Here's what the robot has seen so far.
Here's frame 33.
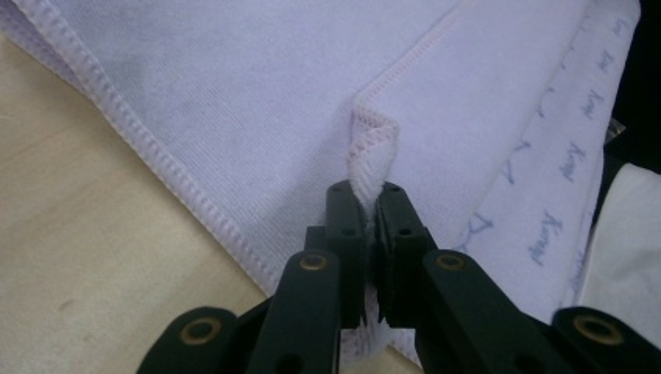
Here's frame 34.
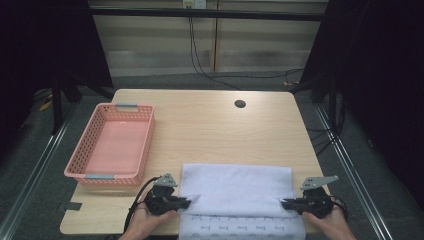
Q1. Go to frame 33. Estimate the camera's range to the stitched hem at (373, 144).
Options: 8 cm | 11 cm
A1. 11 cm

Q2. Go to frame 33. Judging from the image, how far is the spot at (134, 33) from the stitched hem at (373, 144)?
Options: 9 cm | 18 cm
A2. 9 cm

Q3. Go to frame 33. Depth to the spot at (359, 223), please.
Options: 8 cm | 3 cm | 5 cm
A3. 8 cm

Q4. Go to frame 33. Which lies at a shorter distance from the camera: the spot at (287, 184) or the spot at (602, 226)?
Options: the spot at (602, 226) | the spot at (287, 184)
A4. the spot at (287, 184)

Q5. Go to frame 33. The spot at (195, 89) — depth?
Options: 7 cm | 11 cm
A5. 11 cm

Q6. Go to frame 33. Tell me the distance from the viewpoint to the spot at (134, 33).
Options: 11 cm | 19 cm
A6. 11 cm

